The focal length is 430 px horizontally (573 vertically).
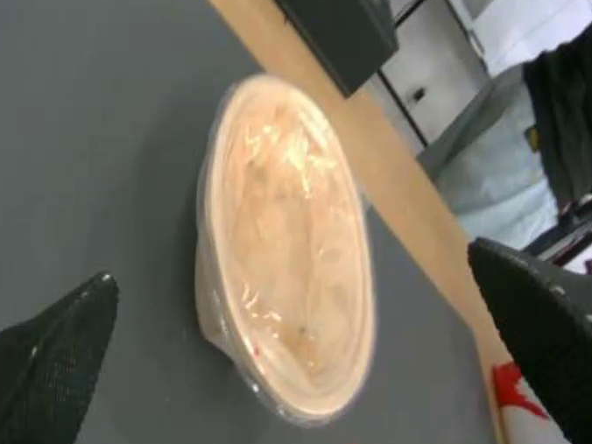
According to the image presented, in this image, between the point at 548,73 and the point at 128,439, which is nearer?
the point at 128,439

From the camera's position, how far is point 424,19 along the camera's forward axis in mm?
2625

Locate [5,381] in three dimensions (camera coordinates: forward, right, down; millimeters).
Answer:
(74, -54, 22)

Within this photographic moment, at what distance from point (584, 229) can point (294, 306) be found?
1.255 meters

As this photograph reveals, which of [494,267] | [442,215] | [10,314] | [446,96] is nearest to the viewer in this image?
[494,267]

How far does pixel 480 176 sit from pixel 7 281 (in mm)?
1242

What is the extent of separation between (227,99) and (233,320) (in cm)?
11.5

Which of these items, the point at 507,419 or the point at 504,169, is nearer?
the point at 507,419

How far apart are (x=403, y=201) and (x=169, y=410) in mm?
513

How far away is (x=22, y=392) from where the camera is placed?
0.074 meters

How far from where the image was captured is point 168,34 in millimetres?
346

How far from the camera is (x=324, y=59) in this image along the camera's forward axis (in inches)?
24.00

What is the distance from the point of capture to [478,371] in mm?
636

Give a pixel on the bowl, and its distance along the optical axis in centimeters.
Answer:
(285, 247), 32.6 centimeters

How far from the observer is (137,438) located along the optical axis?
19.8cm

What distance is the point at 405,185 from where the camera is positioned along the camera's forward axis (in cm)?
70.7

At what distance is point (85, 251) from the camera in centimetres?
21.3

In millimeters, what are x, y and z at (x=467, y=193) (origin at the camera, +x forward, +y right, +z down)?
(1265, 481, -59)
